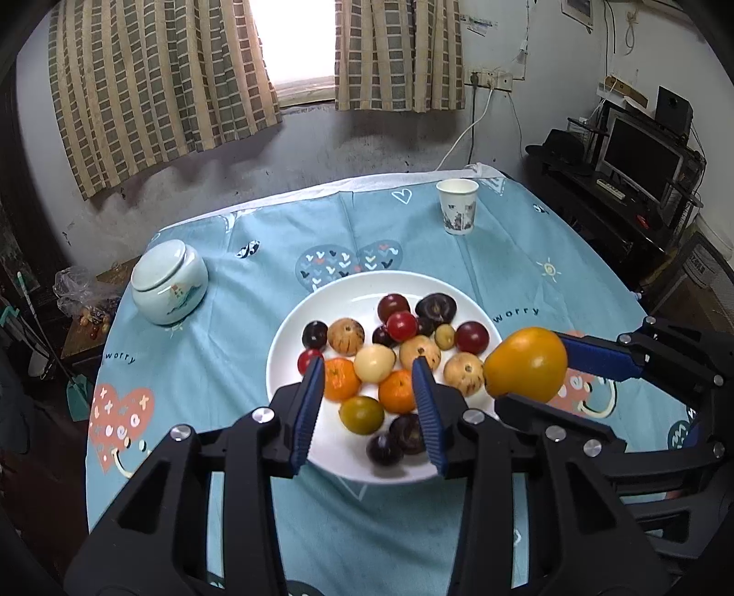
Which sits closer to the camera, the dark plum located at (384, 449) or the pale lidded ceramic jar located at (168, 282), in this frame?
The dark plum.
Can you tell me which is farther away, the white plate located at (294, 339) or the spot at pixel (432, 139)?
The spot at pixel (432, 139), I'd say.
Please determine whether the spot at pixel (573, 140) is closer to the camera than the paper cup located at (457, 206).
no
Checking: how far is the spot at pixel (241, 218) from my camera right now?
The spot at pixel (241, 218) sits about 52.7 centimetres away.
